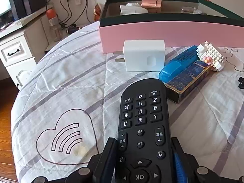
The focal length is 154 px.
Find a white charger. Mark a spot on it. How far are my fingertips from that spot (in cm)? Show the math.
Where the fingertips would meet: pixel (140, 142), depth: about 13.1 cm
White charger: pixel (144, 55), depth: about 17.4 cm
Ahead = object depth - fingertip depth = 17.4 - 13.1 = 4.3 cm
Right of the fingertips: about 0.5 cm
Down from the fingertips: about -8.9 cm
Total distance = sqrt(ahead^2 + right^2 + down^2) = sqrt(4.3^2 + 0.5^2 + (-8.9)^2) = 9.9 cm
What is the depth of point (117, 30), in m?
0.21
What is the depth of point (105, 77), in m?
0.18
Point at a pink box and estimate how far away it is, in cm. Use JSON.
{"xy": [174, 34], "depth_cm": 22.3}
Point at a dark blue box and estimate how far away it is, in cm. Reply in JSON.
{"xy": [190, 81], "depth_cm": 15.6}
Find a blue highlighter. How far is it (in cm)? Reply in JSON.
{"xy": [178, 63], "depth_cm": 17.9}
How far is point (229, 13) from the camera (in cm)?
26.3
